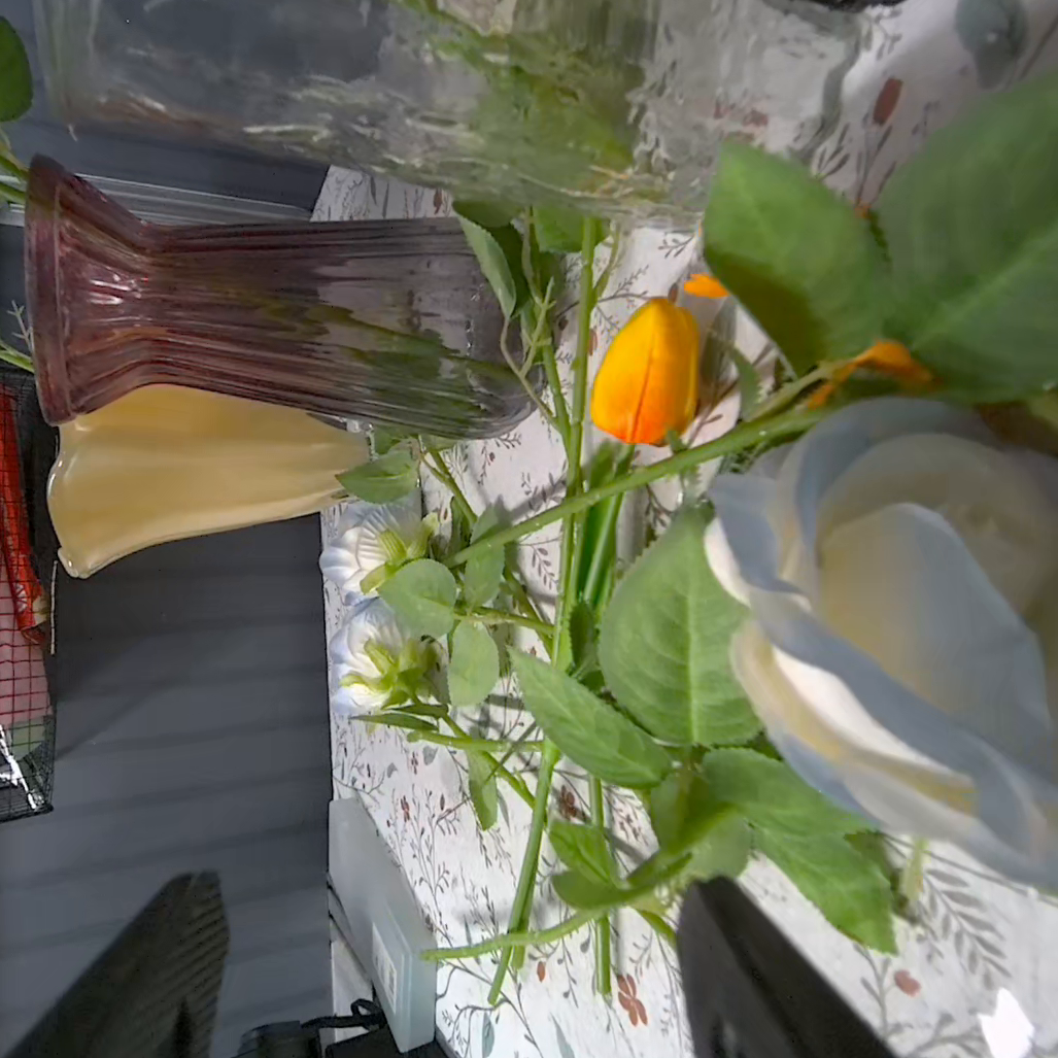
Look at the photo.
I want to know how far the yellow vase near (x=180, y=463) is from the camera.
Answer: Close to 17.0in.
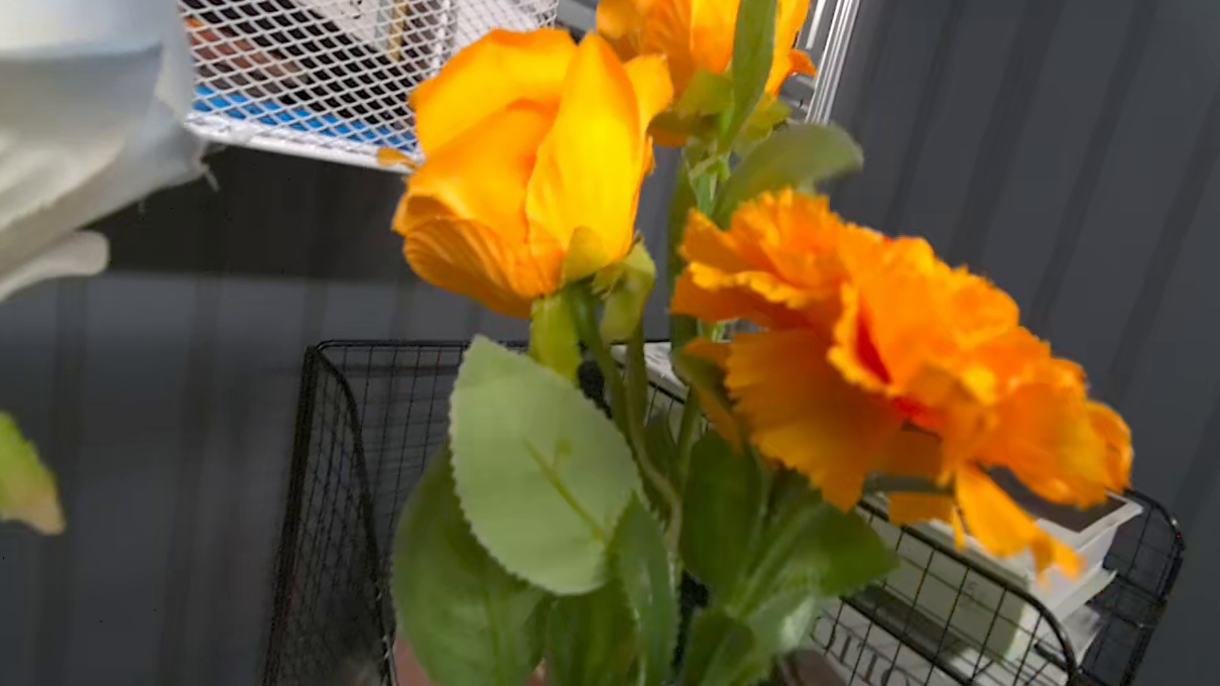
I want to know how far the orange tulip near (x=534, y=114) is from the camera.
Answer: Close to 5.7in.
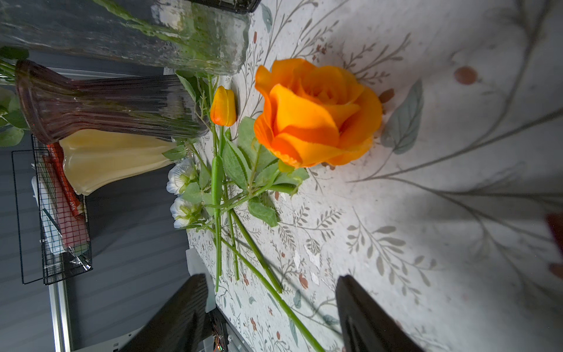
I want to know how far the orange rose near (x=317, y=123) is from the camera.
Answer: Close to 3.7in.
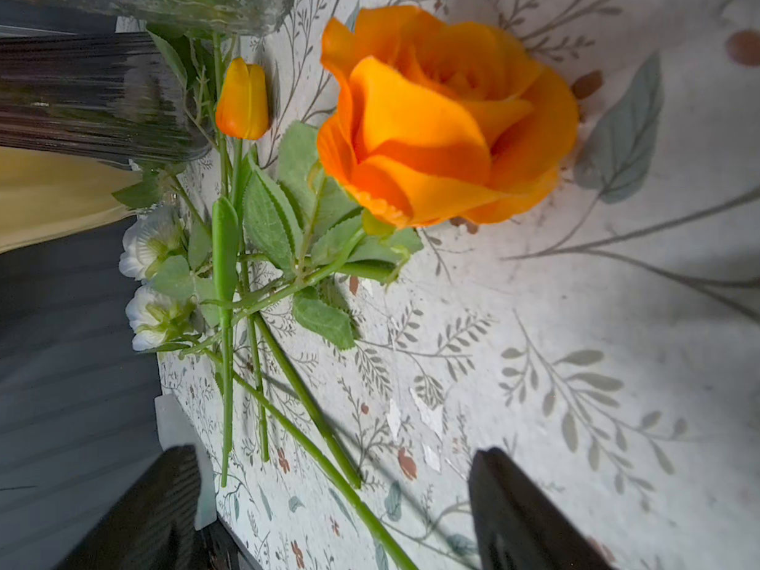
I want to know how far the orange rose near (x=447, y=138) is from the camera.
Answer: Close to 3.7in.
